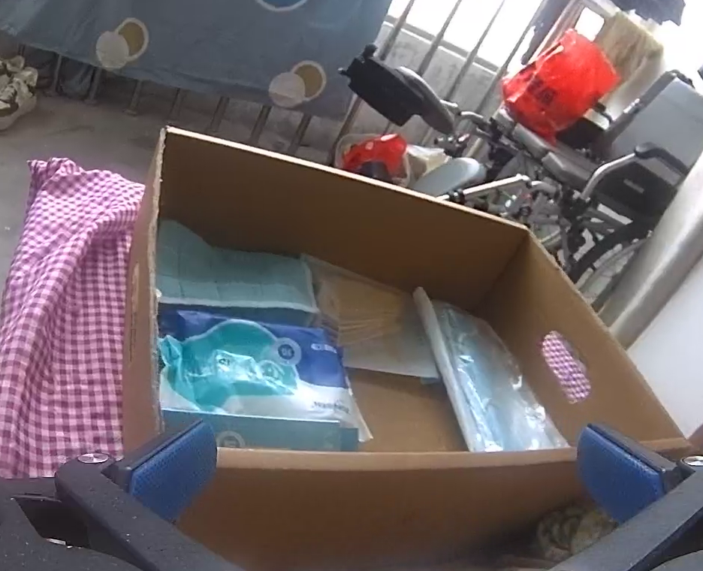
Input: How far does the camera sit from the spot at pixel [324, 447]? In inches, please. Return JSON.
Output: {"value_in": 12.2}
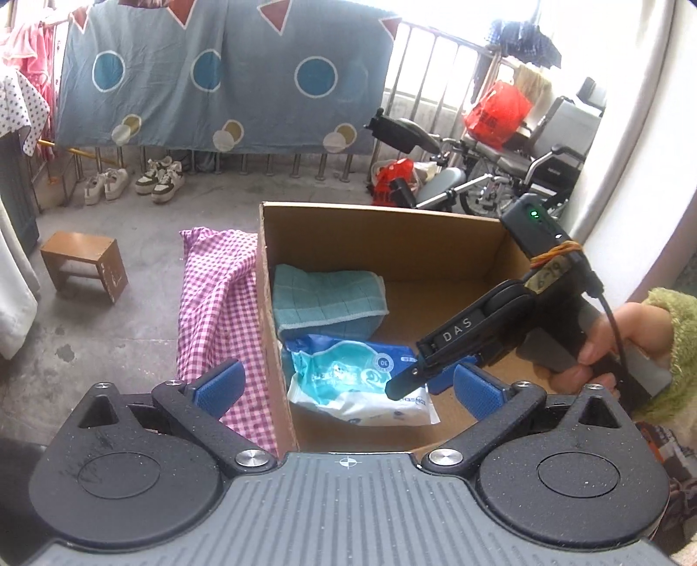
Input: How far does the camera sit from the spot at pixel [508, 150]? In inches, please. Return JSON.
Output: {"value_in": 50.2}
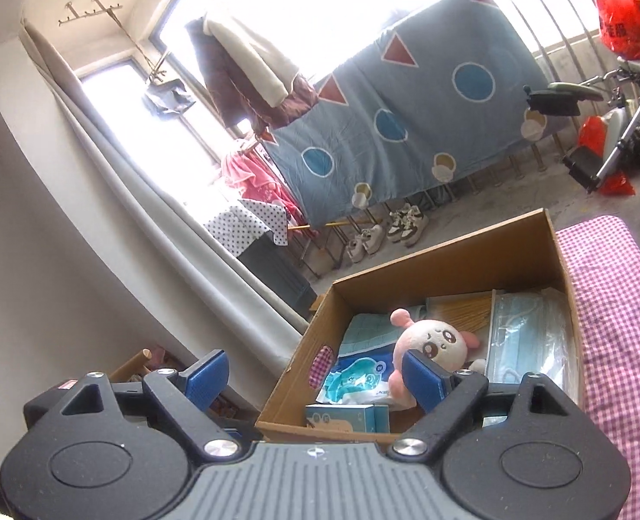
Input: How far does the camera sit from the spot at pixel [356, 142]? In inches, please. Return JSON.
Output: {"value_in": 69.5}
